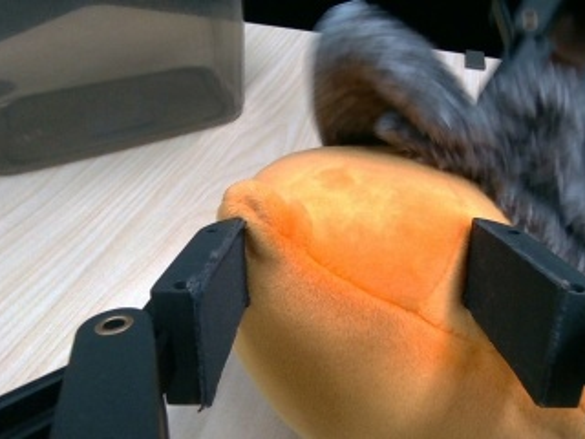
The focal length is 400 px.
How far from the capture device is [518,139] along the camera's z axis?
117mm

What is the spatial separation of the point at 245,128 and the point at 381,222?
0.826 feet

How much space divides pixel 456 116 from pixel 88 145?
267 mm

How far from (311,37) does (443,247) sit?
43.7cm

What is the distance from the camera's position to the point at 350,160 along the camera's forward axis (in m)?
0.12

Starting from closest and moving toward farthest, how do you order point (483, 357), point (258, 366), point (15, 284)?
1. point (483, 357)
2. point (258, 366)
3. point (15, 284)

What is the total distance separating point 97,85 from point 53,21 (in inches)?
1.72

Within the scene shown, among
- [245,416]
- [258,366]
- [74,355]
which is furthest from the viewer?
[245,416]

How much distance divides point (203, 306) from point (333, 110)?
91 mm

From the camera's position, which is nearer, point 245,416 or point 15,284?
point 245,416

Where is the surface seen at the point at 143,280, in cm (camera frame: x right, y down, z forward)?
(-8.1, 3.4, 22.5)

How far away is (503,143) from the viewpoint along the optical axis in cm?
11.8

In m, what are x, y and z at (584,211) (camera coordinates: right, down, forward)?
(0.090, -0.003, 0.115)

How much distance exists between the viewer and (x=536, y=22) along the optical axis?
0.451ft

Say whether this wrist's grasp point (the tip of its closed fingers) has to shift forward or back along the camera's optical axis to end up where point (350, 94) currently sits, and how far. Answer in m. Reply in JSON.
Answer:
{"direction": "forward", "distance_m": 0.023}

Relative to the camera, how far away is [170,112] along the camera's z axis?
307 millimetres

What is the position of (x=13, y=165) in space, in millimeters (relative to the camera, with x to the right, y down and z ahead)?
(-191, -37, 287)

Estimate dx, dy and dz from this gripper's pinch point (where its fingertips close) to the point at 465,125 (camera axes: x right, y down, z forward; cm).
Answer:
(3.5, -3.7, 0.6)

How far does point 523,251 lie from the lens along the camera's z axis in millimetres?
76

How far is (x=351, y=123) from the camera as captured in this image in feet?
0.46

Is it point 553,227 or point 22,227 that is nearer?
point 553,227

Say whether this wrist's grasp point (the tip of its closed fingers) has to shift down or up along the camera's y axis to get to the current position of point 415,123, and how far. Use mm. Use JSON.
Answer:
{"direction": "up", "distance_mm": 37}

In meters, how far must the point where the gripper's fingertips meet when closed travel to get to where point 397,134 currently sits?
0.04

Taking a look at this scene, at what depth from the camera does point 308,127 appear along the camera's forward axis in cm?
33.1

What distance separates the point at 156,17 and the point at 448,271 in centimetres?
24.8

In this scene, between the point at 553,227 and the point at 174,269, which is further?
the point at 553,227

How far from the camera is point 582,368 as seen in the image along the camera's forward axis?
0.215ft
